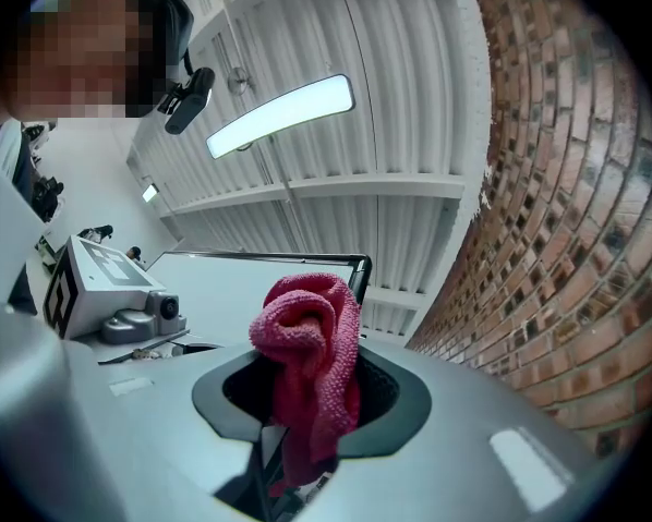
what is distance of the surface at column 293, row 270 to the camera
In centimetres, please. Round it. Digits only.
25
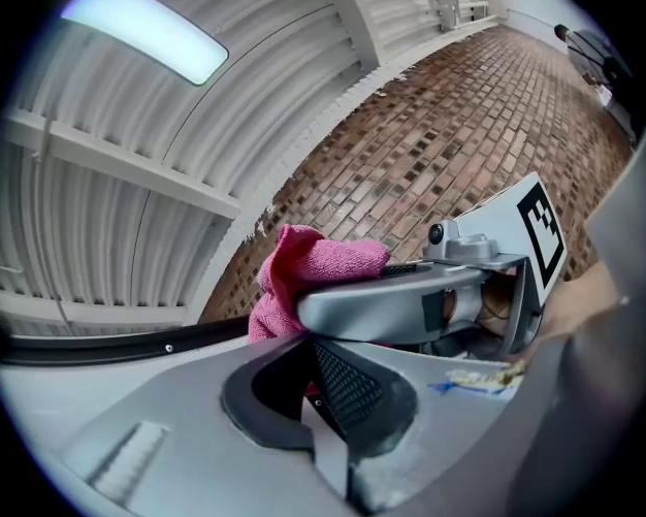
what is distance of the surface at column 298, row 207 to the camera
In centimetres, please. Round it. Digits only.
75
